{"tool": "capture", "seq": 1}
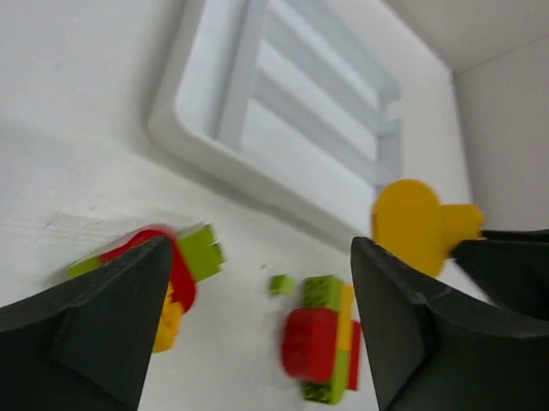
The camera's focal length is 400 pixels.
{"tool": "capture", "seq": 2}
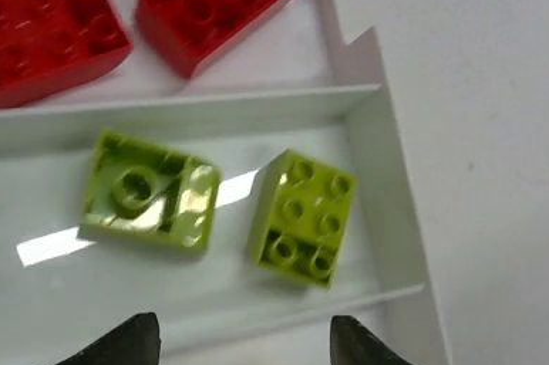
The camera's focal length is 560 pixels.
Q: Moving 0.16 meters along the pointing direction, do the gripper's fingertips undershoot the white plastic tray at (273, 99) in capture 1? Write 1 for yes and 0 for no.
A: 1
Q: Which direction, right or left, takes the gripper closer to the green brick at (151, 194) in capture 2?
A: left
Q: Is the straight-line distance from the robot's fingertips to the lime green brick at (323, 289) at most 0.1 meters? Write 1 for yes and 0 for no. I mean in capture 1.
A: 0
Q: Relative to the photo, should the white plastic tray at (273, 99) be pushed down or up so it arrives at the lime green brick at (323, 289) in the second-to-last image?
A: down
